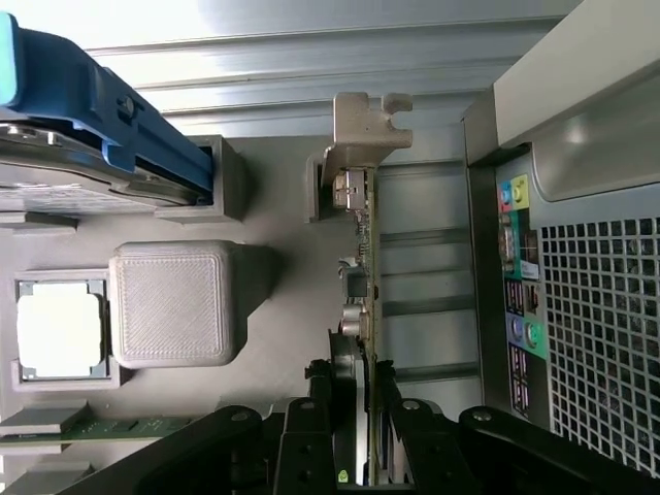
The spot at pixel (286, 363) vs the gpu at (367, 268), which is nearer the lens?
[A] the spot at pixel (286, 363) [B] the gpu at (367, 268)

[B]

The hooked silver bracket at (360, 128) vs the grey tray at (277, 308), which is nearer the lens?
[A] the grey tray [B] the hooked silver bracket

[B]

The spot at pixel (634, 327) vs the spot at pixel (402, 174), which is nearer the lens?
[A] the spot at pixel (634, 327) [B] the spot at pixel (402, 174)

[A]

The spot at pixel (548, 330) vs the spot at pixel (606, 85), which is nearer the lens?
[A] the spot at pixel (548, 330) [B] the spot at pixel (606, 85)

[B]

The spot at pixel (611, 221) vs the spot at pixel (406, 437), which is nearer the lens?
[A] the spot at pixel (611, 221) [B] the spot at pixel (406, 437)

[B]

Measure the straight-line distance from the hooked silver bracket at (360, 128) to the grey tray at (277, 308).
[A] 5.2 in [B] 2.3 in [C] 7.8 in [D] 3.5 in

[A]

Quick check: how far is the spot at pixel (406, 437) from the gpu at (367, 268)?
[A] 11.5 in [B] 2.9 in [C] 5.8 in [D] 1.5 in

[B]

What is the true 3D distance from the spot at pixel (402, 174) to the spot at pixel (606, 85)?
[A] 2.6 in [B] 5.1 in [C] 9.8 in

[B]

